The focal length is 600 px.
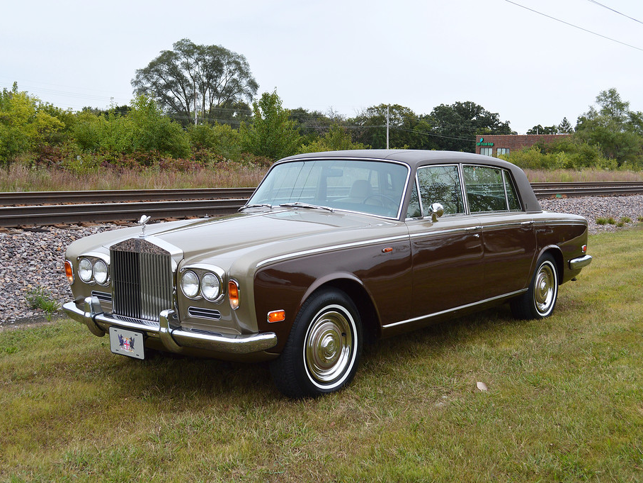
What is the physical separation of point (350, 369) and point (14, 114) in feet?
86.4

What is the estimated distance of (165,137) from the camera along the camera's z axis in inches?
993

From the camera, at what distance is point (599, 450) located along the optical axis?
308cm

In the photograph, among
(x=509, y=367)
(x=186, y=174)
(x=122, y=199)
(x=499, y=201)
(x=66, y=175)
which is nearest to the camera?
(x=509, y=367)

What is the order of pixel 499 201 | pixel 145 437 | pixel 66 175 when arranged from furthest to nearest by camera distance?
1. pixel 66 175
2. pixel 499 201
3. pixel 145 437

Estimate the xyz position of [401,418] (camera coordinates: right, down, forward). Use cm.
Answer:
(47, 104, 353)

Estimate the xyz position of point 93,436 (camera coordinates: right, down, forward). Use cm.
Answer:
(-126, 107, 333)

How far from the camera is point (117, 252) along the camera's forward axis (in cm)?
388

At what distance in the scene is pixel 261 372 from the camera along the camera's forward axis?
4421 millimetres

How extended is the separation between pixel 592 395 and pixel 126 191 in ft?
46.6

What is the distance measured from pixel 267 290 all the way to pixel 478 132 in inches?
2913

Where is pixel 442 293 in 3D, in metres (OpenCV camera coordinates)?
(0.93, 0.40, 4.61)

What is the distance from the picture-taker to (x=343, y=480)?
2842 mm

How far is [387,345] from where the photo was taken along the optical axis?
5.04m

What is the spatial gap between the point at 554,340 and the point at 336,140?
28443mm

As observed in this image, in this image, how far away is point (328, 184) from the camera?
16.0 feet

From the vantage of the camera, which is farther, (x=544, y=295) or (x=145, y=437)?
(x=544, y=295)

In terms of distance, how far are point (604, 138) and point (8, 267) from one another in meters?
57.5

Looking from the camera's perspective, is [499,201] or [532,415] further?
[499,201]

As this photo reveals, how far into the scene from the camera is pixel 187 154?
25936mm

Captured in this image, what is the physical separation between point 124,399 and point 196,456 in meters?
1.01

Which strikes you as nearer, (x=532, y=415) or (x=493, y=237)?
(x=532, y=415)

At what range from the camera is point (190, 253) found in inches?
141
